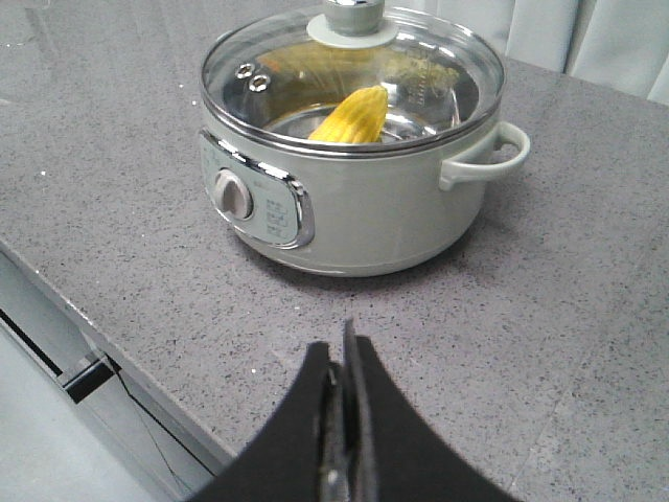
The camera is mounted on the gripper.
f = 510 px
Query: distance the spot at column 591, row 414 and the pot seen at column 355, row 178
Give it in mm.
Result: 222 mm
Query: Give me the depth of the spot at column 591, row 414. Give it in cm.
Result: 34.5 cm
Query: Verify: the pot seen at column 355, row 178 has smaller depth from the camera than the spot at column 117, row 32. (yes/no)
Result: Yes
